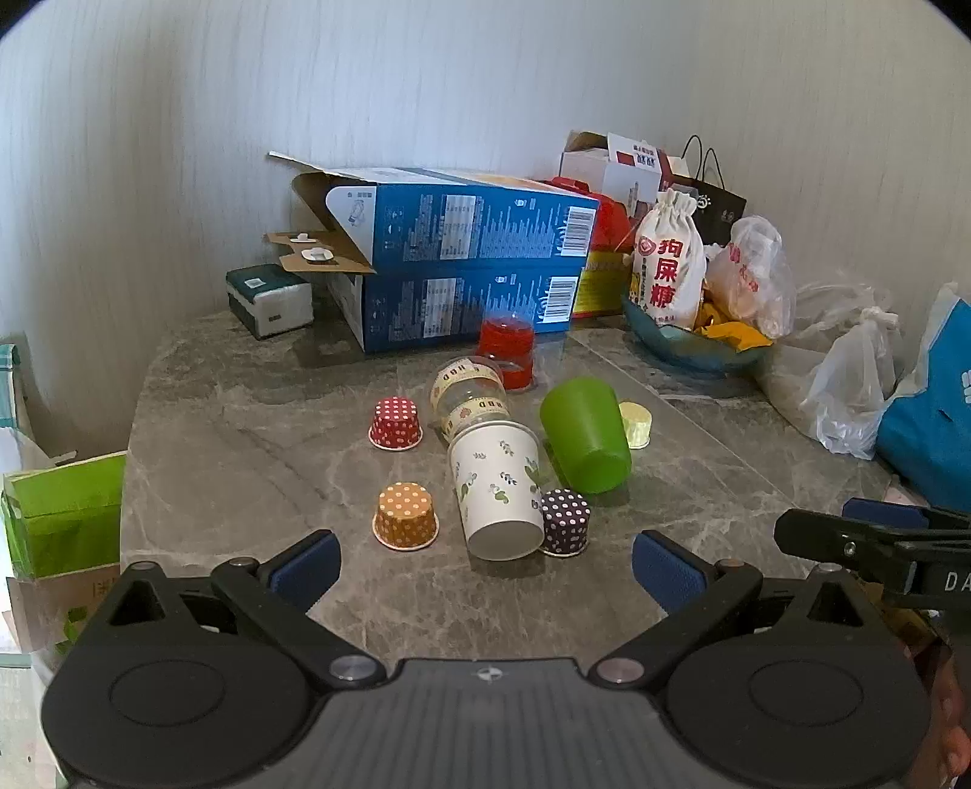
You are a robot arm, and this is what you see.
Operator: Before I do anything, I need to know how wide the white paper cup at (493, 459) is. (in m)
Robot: Roughly 0.056m.
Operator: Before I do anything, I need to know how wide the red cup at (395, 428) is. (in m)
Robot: Roughly 0.043m.
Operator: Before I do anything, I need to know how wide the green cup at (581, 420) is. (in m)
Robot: Roughly 0.064m.
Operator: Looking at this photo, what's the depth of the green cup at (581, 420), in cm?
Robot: Estimated at 36.8cm.
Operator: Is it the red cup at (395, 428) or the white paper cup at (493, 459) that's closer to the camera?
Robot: That's the white paper cup.
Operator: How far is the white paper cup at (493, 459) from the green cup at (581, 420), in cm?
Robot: It's about 9.8cm.
